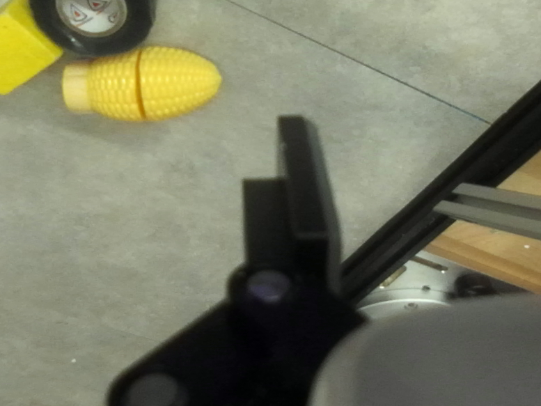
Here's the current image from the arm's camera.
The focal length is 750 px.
> Exceeds 8.7 cm in width: the toy corn? Write 1 for yes and 0 for no.
0
> How far back from the lens is the toy corn in cm? Reply in plain English.
Roughly 36.2 cm.
> Report the longest visible dimension of the toy corn. Answer in cm. Reply in plain English.
I'd say 7.9 cm.
